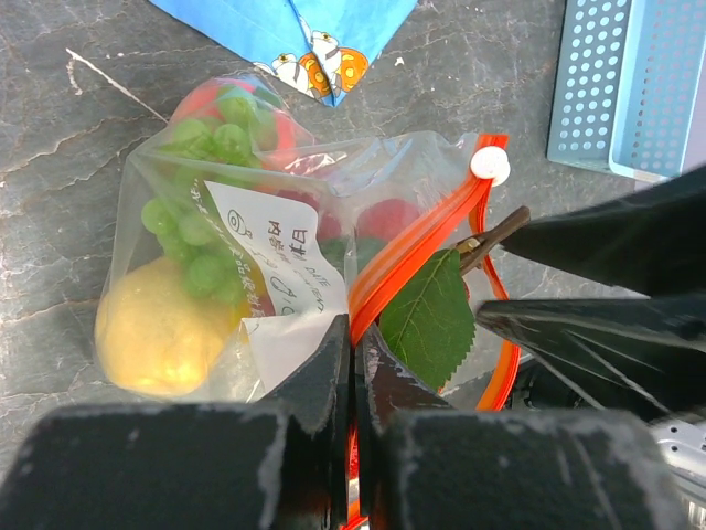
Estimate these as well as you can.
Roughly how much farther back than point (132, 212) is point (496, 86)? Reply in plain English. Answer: Depth difference is 19 cm.
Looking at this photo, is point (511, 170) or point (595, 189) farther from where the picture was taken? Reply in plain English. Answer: I'd go with point (595, 189).
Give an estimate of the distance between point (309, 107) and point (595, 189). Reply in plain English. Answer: Roughly 47 cm.
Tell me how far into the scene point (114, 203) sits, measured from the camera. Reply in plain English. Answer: 28 cm.
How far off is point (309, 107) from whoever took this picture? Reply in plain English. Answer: Looks like 34 cm.
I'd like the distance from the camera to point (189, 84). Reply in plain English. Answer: Approximately 29 cm.
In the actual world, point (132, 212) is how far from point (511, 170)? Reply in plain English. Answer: It comes to 40 cm.
